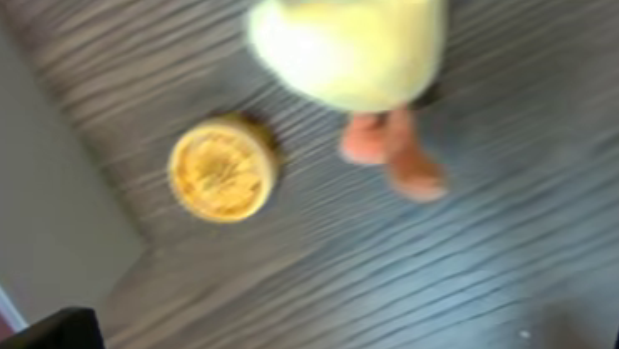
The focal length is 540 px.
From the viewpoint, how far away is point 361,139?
24.9cm

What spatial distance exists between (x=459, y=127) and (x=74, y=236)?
0.203m

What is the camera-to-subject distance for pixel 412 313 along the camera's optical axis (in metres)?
0.304

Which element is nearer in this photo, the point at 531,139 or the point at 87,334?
the point at 87,334

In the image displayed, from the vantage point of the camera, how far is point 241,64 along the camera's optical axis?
0.269 metres

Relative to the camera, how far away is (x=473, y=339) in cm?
30.2

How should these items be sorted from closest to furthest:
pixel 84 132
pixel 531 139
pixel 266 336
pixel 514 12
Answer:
pixel 514 12 < pixel 531 139 < pixel 84 132 < pixel 266 336

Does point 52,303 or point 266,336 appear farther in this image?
point 266,336

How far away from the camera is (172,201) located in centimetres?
30.8

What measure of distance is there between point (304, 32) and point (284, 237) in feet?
0.455

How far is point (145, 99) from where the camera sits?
0.287 metres

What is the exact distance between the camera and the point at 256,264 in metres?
0.313

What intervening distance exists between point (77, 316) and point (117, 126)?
8.56 inches

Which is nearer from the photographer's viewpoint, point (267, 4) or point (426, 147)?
point (267, 4)

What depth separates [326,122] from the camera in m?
0.271

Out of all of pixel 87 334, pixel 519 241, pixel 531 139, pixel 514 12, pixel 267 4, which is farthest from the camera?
pixel 519 241

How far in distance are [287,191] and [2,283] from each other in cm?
13.4

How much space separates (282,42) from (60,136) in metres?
0.159

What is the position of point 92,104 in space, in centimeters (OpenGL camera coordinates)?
(-11.5, 3.8, -29.5)

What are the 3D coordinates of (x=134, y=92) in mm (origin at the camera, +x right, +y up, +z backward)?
(-91, 43, -287)

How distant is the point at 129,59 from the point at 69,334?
0.213 m

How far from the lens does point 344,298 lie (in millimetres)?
309

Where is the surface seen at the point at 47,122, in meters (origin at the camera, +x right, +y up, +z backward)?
(-0.136, 0.027, -0.291)
